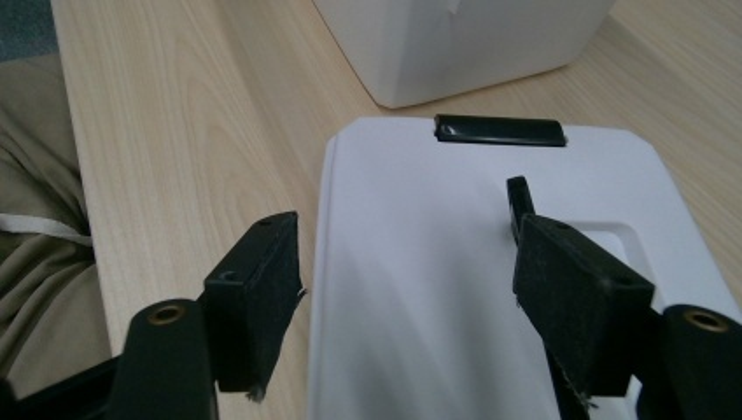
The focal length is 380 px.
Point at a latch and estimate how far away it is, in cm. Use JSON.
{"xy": [497, 132], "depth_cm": 19.3}
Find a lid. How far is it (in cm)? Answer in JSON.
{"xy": [420, 217], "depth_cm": 16.9}
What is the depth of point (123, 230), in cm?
18.5
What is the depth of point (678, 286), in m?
0.160
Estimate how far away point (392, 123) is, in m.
0.196
